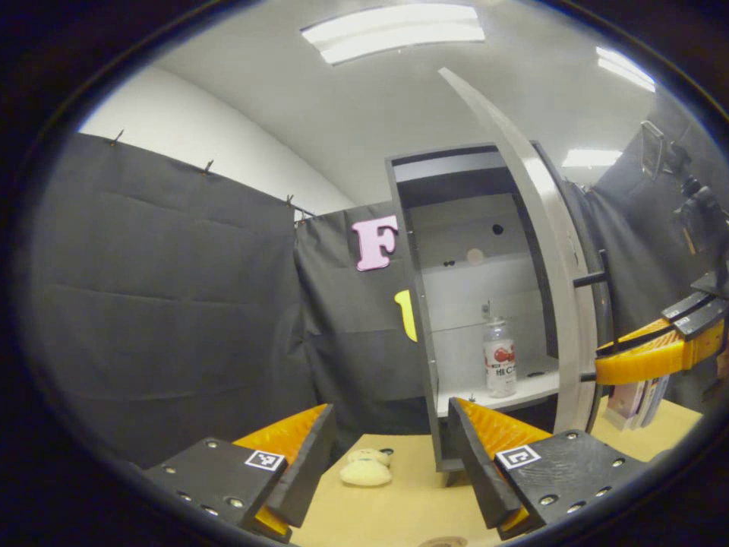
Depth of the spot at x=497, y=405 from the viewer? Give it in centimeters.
37.1 cm

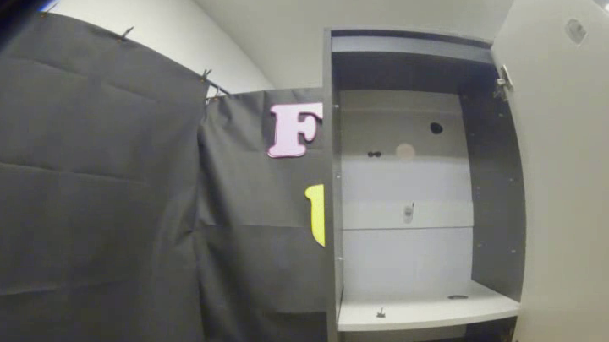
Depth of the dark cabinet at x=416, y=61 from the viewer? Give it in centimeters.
53.3 cm

